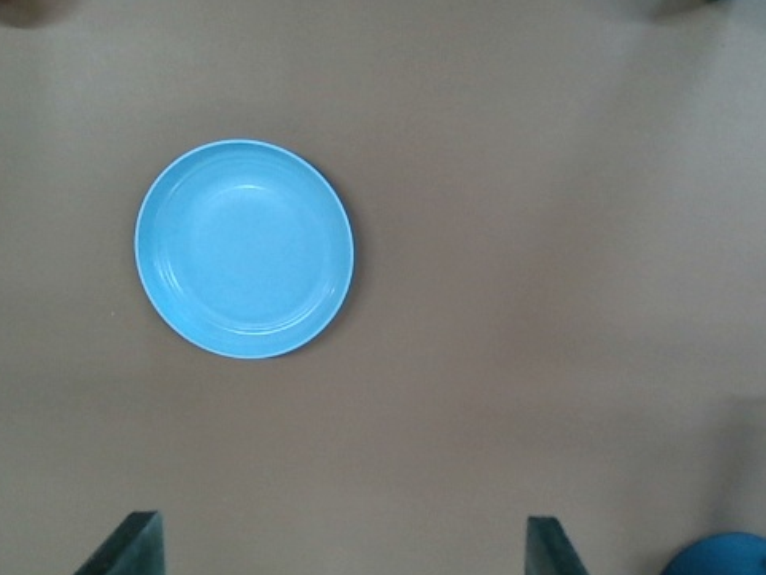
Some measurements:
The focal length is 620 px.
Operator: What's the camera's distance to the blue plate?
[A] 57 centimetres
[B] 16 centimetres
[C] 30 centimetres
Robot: A
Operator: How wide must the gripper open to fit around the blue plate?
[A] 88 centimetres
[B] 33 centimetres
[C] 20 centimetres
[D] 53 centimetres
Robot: C
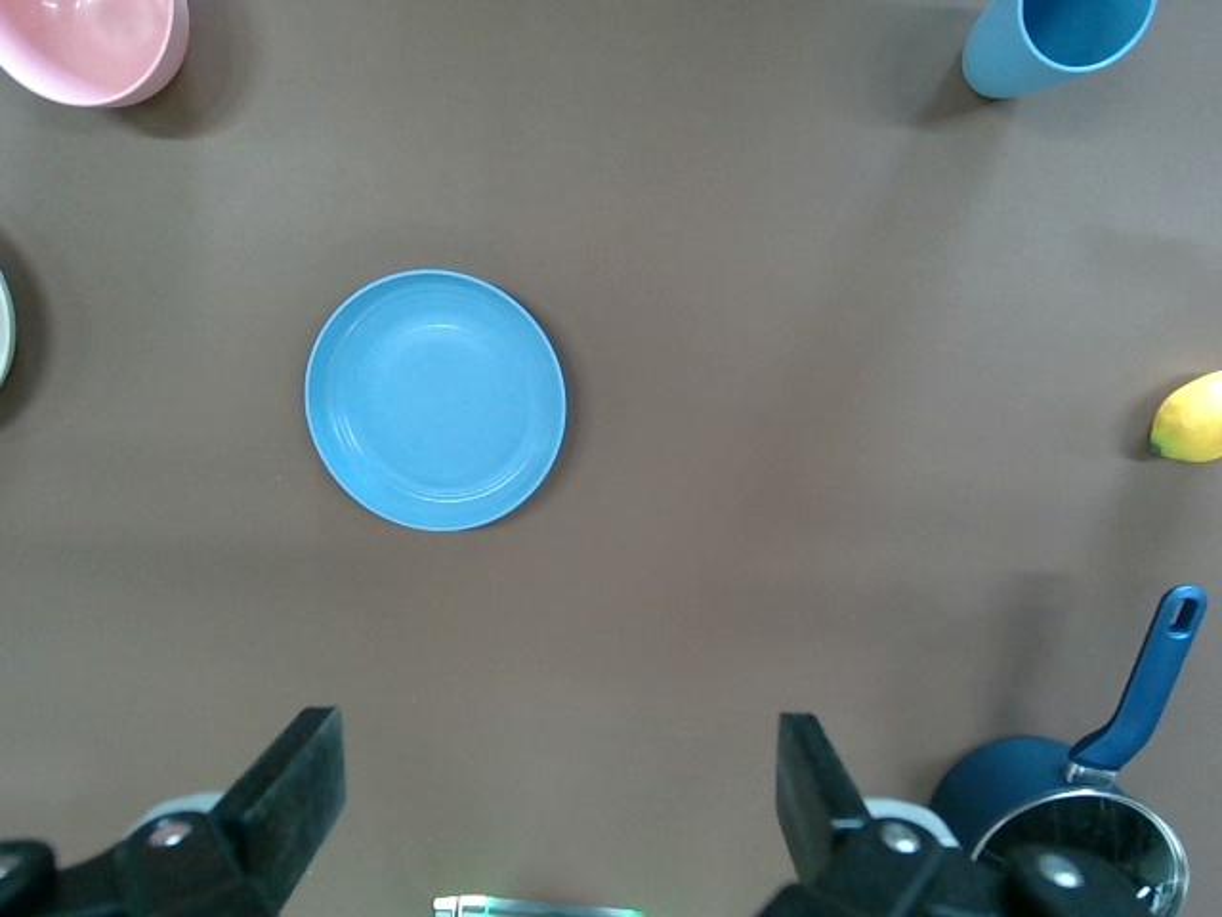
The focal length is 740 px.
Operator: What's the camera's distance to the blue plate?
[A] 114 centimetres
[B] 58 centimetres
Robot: B
